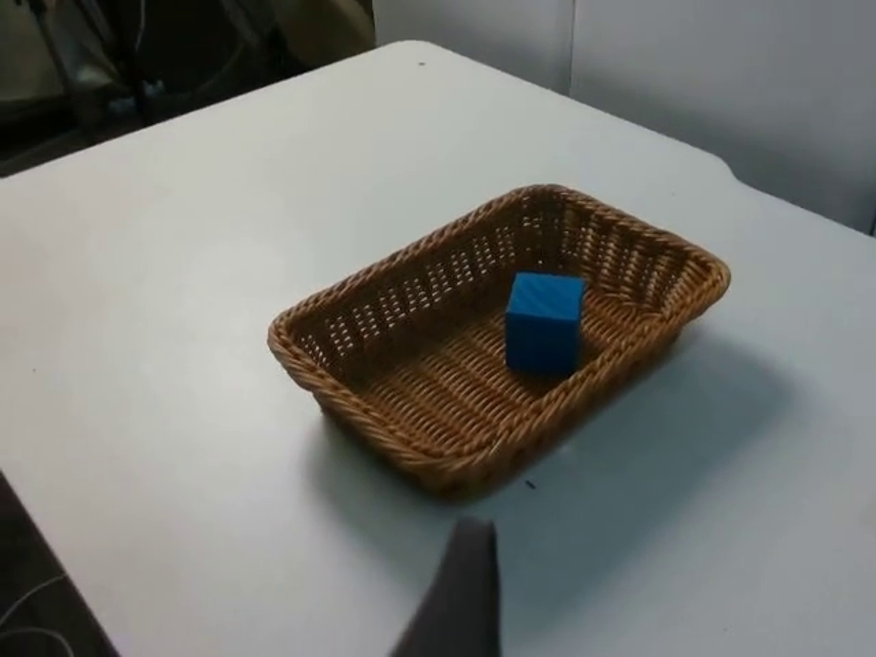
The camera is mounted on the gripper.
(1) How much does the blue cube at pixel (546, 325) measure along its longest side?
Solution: 0.073 metres.
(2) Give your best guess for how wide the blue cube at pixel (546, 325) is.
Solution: 0.050 metres.
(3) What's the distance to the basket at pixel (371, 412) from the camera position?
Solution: 0.493 metres.
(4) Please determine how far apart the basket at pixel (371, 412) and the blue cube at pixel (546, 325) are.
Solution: 0.149 metres.
